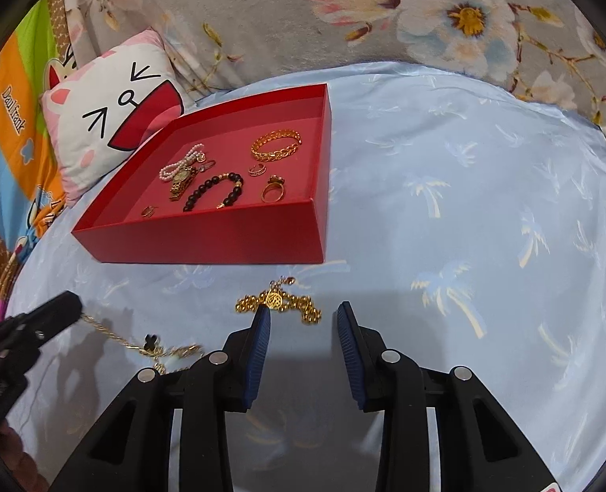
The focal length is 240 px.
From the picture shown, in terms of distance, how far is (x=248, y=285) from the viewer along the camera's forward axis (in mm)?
150

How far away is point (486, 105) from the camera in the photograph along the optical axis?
0.744 feet

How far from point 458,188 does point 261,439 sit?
22.2 cm

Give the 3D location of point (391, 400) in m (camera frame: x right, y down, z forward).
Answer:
(0.026, 0.046, 0.060)

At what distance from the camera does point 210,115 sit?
11.95 inches

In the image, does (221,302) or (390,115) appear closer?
(221,302)

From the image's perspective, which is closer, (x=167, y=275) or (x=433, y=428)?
(x=433, y=428)

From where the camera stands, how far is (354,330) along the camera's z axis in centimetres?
9.4

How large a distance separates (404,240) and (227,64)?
1.719 feet

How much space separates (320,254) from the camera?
14.3cm

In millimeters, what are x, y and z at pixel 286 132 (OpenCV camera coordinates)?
(-19, -135, 271)

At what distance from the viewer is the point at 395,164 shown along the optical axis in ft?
0.666

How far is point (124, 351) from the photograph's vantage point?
12.9 cm

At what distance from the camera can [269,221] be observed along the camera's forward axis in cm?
12.6

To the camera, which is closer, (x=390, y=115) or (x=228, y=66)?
(x=390, y=115)

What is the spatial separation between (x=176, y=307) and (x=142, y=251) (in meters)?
0.057

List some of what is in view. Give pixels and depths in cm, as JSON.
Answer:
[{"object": "blue cloth", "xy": [481, 222], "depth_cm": 14.5}, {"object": "black clover charm", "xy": [151, 341], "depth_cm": 13.2}, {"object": "box", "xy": [224, 238], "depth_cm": 14.1}, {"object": "medallion", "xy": [279, 301], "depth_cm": 13.8}]

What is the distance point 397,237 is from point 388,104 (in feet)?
0.751
